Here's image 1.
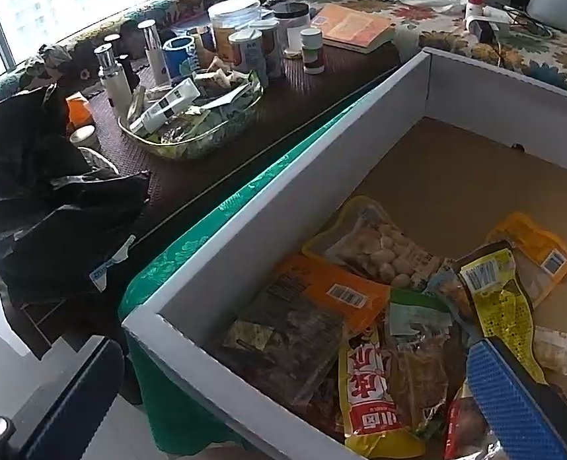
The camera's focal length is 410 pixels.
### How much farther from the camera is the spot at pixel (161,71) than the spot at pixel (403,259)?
457 mm

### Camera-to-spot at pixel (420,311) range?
317 mm

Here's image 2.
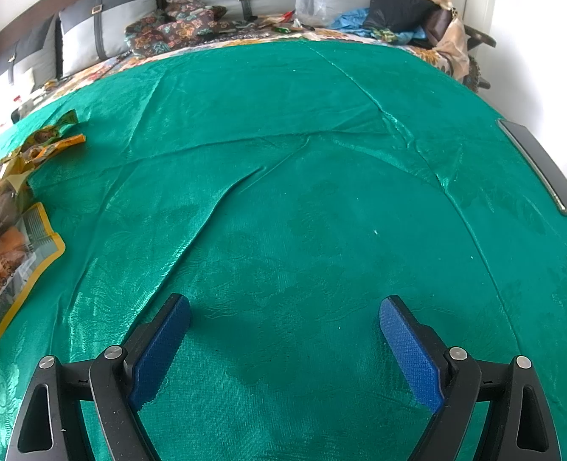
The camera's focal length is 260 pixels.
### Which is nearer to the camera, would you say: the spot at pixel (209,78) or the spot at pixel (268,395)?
The spot at pixel (268,395)

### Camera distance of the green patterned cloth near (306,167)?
177 mm

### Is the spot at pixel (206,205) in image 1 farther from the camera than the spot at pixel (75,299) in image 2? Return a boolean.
True

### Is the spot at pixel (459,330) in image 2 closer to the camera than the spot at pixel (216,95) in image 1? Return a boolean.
True

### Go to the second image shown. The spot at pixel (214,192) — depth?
164 mm

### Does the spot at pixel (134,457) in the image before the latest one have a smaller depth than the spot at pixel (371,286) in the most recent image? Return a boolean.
False

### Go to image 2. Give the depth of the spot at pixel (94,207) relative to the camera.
159 mm

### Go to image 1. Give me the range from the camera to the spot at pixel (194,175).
631 mm

